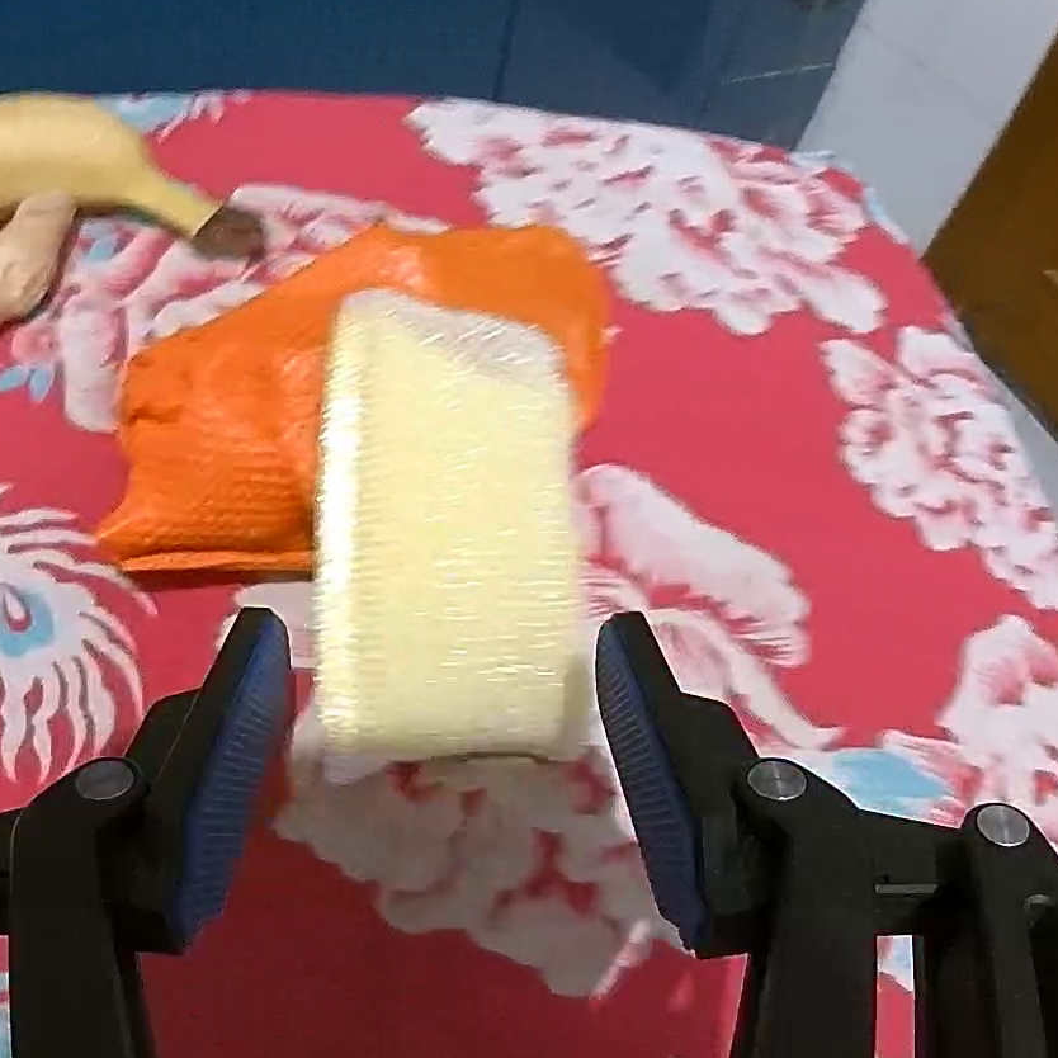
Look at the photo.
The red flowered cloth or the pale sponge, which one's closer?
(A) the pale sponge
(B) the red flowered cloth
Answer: A
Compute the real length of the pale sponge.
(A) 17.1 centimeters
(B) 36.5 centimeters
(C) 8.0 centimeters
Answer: C
